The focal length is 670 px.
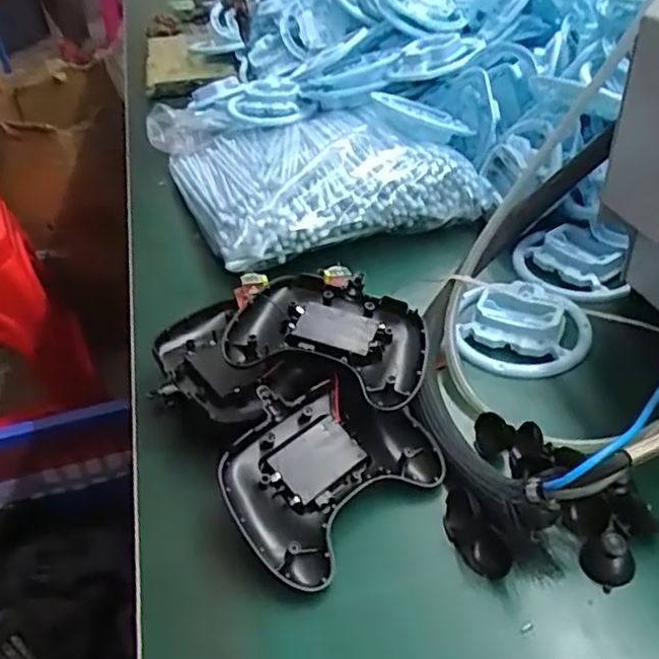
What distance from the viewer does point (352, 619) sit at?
335 millimetres

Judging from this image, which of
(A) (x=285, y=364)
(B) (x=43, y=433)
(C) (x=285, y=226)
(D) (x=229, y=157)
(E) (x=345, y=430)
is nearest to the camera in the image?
(E) (x=345, y=430)

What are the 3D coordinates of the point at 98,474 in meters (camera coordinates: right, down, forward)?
(-0.354, 0.224, 1.027)

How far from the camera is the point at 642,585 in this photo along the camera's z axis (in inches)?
13.38

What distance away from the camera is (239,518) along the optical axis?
35.6 centimetres

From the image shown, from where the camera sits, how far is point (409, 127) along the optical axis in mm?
635

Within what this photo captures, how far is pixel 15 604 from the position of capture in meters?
0.83

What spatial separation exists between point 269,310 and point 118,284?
4.350 feet

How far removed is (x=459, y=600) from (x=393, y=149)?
40.8cm

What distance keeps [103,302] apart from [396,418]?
1416mm

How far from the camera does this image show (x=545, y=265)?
560 millimetres

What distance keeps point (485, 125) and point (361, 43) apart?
0.838 feet

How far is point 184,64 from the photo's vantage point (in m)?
1.10

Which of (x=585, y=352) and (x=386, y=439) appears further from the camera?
(x=585, y=352)

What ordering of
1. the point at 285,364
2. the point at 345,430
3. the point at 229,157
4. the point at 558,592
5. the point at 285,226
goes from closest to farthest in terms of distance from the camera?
the point at 558,592 → the point at 345,430 → the point at 285,364 → the point at 285,226 → the point at 229,157

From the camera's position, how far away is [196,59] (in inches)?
42.27

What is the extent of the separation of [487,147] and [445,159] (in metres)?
0.06

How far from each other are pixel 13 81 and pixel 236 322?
1.88m

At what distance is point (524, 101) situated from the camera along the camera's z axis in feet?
2.19

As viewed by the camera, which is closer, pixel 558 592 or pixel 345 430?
pixel 558 592

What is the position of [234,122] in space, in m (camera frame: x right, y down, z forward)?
(-0.112, -0.245, 0.794)

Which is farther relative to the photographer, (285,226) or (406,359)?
(285,226)

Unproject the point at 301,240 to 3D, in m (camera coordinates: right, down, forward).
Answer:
(-0.023, -0.074, 0.559)
